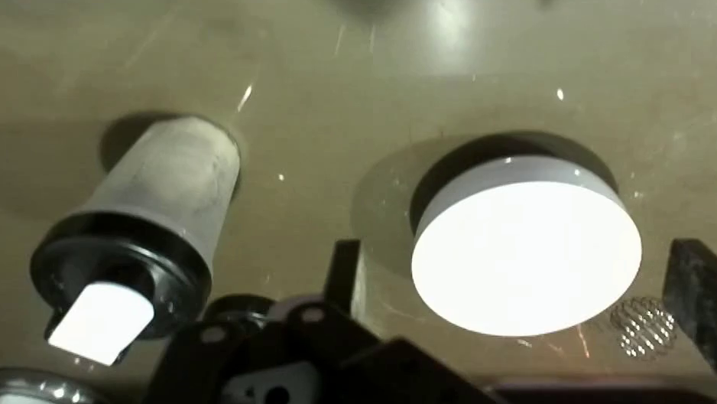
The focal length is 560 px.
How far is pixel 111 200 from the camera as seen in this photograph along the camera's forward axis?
34.0 cm

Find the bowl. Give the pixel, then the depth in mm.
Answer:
[527, 258], 396 mm

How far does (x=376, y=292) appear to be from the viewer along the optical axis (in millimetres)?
540

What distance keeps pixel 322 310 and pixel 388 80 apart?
0.969 feet

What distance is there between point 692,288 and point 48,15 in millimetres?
409

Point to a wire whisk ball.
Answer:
(643, 327)

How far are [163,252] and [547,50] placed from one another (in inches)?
10.60

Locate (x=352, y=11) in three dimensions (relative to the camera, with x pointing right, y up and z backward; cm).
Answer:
(-0.4, 12.3, -36.3)

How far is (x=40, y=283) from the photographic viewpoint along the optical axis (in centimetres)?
33.3

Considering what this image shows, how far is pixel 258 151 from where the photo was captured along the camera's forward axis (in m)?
0.443

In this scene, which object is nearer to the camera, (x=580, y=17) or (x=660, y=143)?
(x=580, y=17)

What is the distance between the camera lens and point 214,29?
1.257 feet

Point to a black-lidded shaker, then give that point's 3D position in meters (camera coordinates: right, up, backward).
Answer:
(169, 178), at (-0.118, 0.015, -0.368)

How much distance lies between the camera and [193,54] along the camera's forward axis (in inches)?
15.60

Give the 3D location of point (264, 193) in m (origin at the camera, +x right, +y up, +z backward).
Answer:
(-0.077, 0.007, -0.471)

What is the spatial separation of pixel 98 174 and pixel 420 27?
0.286m

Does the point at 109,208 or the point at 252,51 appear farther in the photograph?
the point at 252,51

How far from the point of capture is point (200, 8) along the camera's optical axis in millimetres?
375

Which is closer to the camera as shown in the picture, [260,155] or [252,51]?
[252,51]

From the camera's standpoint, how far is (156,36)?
391mm
